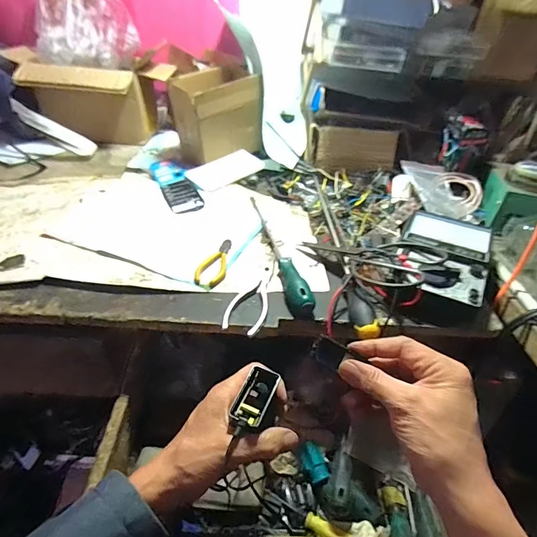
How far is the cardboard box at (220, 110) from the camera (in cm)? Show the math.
Opposite edges: (213, 67), (213, 160)
Physical span across the line of sight ≈ 18.2 cm
Span in the image = 160 - 67 = 93 px
Focal length ≈ 380 px
Depth = focal length * physical span / span in the image = 380 * 18.2 / 93 = 74.4 cm
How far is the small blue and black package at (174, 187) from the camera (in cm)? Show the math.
Opposite edges: (161, 161), (191, 212)
Physical span across the line of sight ≈ 10.6 cm
Span in the image = sqrt((191 - 161)^2 + (212 - 161)^2) = 59 px
Depth = focal length * physical span / span in the image = 380 * 10.6 / 59 = 68.3 cm
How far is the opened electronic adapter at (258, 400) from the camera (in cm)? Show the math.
Opposite edges: (258, 364), (238, 436)
Physical span across the line of sight ≈ 6.7 cm
Span in the image = sqrt((258 - 238)^2 + (436 - 364)^2) = 75 px
Depth = focal length * physical span / span in the image = 380 * 6.7 / 75 = 33.9 cm
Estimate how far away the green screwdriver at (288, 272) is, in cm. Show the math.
Opposite edges: (254, 199), (295, 319)
Physical span across the line of sight ≈ 18.1 cm
Span in the image = sqrt((295 - 254)^2 + (319 - 199)^2) = 127 px
Depth = focal length * physical span / span in the image = 380 * 18.1 / 127 = 54.2 cm
